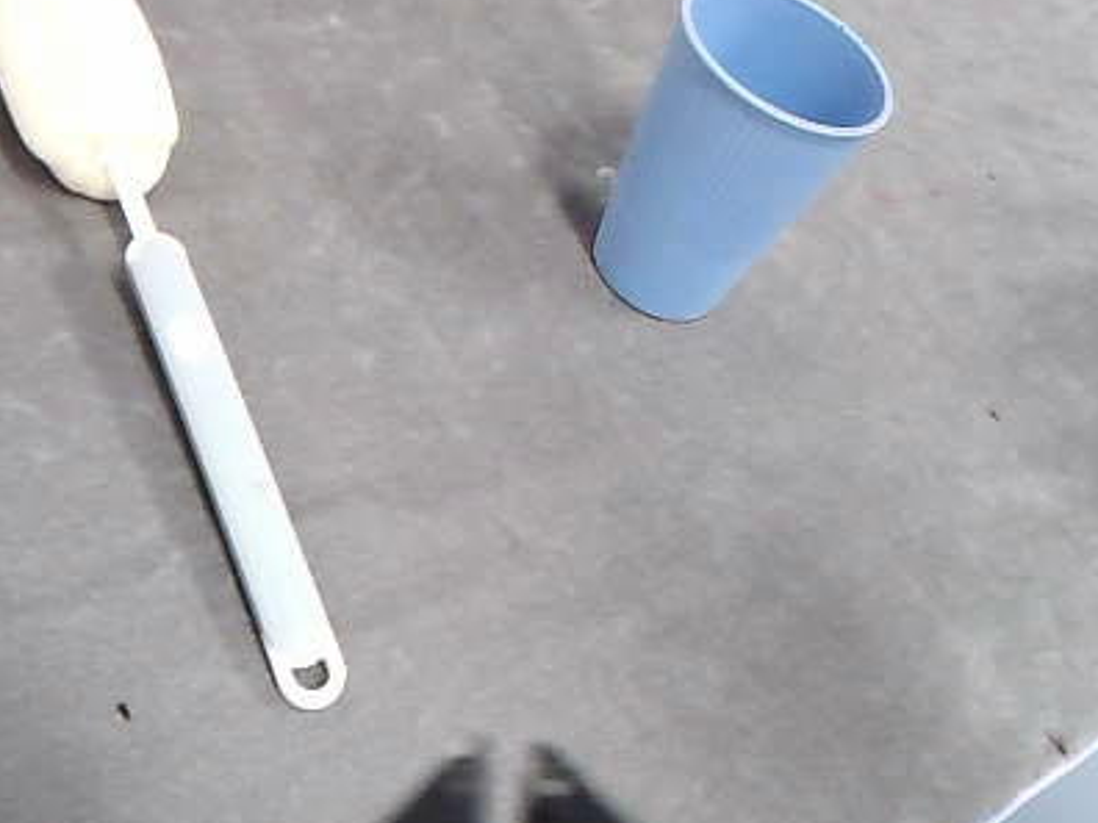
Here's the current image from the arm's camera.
**To slide the cup to the horizontal centre of the photo, which way should it move, right or left?
(1) left (2) right**
1

**Nudging the cup so it sits further from the image's vertical centre line means moving it which way, left or right?
(1) right (2) left**
1

